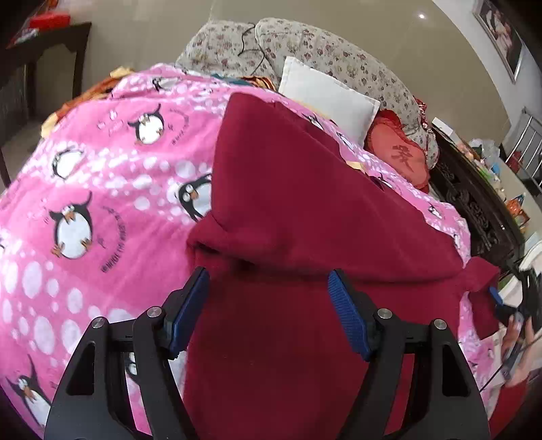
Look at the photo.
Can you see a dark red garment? yes
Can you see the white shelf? no
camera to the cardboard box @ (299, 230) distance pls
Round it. not in frame
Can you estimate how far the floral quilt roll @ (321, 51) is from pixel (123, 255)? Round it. 0.90m
